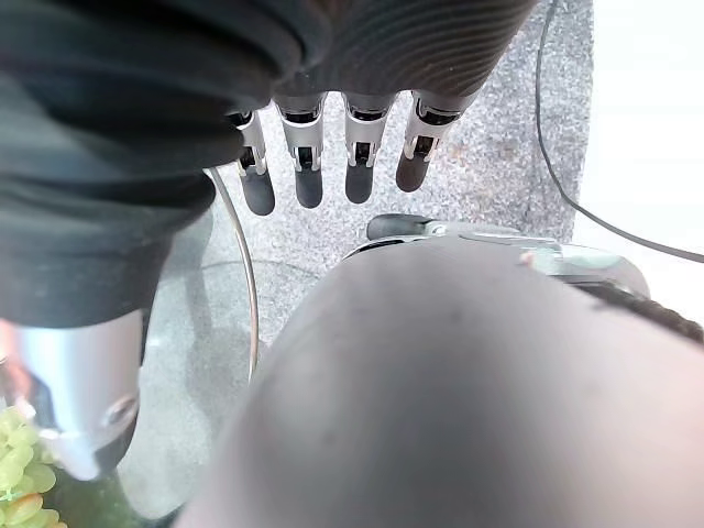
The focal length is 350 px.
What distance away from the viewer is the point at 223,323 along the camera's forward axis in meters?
0.719

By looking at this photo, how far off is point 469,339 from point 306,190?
11.4cm

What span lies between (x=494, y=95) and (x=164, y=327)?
0.772m

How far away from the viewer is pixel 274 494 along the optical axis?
0.074 m

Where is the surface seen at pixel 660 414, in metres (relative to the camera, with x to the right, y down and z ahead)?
(0.074, 0.030, 0.079)

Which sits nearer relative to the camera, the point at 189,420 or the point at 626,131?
the point at 626,131

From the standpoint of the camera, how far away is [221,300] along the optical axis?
0.714 metres

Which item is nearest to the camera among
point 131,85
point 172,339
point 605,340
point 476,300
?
point 131,85

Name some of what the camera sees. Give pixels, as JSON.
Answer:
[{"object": "glass table", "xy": [237, 286]}]

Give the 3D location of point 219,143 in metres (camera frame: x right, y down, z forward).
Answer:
(-0.020, -0.024, 0.061)

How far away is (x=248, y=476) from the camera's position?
0.080 meters

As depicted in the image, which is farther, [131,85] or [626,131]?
[626,131]

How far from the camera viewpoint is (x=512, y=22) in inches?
2.76

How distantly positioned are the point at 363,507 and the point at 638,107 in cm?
79.2

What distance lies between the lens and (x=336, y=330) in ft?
0.389

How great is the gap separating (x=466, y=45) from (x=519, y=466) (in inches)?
3.47

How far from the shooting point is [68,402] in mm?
65

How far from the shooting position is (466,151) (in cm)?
62.2
